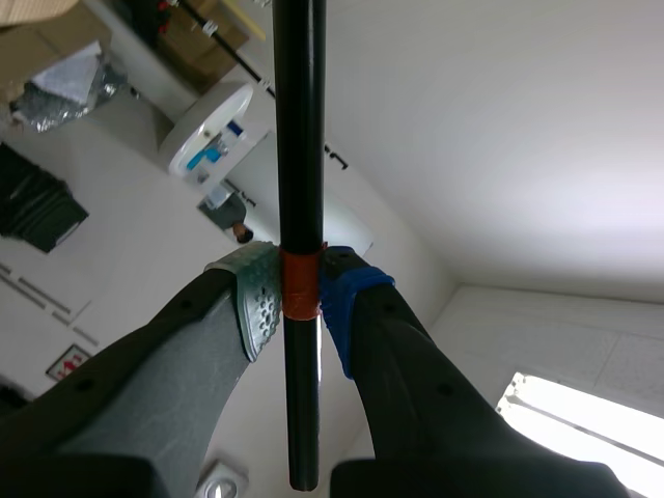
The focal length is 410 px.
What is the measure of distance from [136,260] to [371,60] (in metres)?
1.44

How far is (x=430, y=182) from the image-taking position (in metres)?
2.13

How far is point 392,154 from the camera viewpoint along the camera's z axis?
6.999ft

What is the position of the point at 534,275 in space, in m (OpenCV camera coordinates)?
(1.064, 0.156, 2.190)

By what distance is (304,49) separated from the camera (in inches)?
3.72

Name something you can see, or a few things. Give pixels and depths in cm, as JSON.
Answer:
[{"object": "thin black rod", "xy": [296, 123], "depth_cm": 10.3}]

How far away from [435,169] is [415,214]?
0.53m

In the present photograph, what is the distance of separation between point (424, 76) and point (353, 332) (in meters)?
1.64

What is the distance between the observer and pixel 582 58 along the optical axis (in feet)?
3.74

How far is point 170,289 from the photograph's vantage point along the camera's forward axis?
2.07 metres

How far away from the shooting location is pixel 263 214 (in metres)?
2.37

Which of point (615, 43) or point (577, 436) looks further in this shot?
point (577, 436)

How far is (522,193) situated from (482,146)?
0.28 meters

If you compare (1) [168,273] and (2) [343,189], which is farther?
(2) [343,189]

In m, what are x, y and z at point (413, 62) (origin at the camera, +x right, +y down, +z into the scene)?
(0.286, -0.702, 1.541)

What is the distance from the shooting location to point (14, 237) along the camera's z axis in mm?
1618

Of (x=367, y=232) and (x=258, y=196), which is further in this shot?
(x=367, y=232)

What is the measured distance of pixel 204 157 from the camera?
212.1 cm
